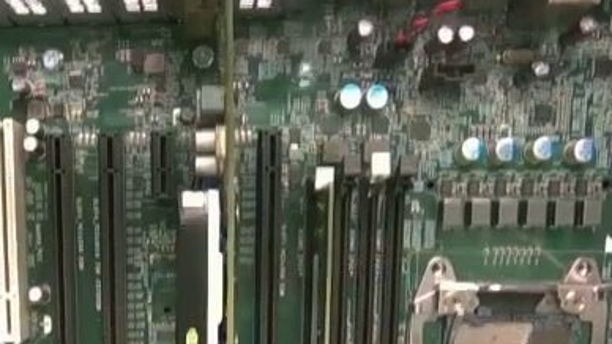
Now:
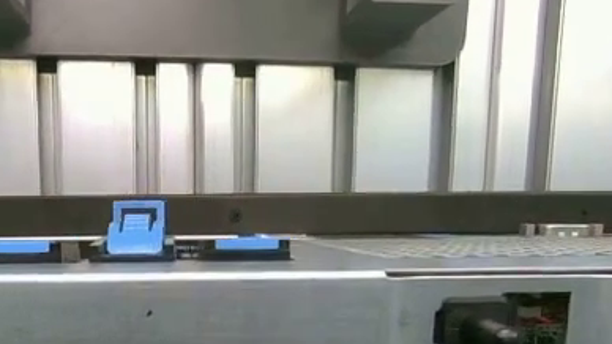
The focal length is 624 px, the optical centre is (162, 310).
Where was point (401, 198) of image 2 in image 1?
out of view
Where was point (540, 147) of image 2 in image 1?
out of view
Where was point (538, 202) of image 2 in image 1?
out of view
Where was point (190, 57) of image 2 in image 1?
out of view
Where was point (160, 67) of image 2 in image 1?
out of view
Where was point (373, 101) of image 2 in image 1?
out of view
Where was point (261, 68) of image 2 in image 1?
out of view
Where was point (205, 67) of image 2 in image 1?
out of view
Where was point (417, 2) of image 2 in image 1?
out of view
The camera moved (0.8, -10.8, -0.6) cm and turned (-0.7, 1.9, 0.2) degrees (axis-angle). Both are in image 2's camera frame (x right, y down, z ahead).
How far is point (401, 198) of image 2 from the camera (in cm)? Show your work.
In image 1: out of view, so can't triangulate
Estimated depth ~ 23.6 cm
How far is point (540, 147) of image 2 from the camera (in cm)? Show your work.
In image 1: out of view, so can't triangulate
Estimated depth ~ 24.9 cm
